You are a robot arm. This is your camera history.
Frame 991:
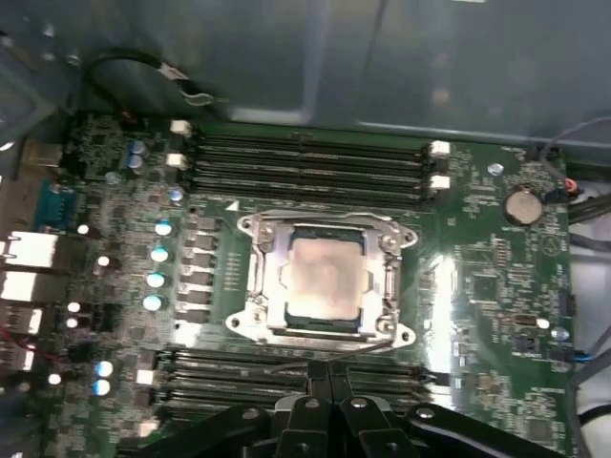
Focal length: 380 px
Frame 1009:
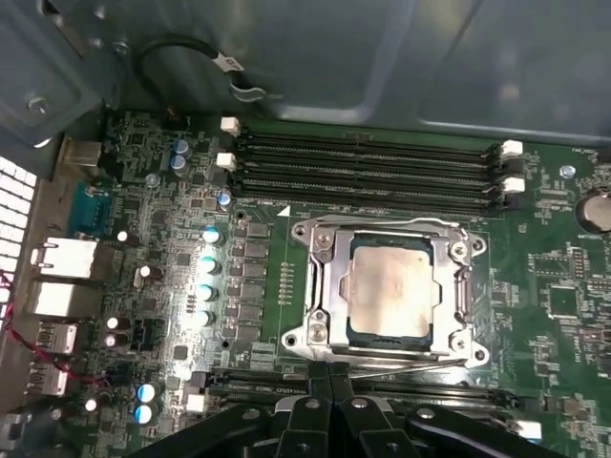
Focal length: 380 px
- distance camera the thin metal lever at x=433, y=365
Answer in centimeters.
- ~18.4 centimetres
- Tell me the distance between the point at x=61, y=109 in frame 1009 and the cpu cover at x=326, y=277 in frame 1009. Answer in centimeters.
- ~13.5 centimetres
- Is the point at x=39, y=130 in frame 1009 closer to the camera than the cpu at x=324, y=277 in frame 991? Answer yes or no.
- yes
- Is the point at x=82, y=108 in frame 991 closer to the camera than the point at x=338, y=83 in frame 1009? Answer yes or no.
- no
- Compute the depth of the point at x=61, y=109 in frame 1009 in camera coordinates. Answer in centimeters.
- ~14.8 centimetres
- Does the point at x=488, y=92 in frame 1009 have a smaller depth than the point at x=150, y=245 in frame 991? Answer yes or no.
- yes
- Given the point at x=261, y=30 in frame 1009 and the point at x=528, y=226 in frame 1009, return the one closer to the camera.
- the point at x=261, y=30 in frame 1009
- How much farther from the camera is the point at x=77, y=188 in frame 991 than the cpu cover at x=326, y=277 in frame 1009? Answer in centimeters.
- 3.2 centimetres
